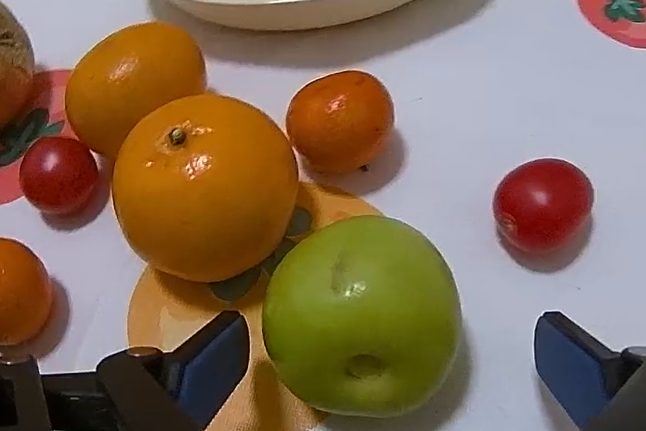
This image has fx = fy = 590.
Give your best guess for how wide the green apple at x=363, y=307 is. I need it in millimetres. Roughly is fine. around 49 mm
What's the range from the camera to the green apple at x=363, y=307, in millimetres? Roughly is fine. around 133 mm
